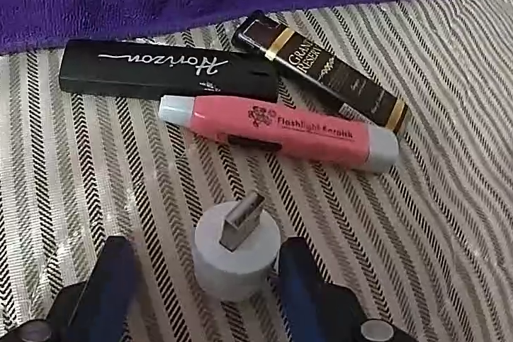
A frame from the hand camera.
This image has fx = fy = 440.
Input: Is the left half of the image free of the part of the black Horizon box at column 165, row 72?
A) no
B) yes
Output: A
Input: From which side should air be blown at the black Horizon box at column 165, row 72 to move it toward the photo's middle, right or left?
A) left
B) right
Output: A
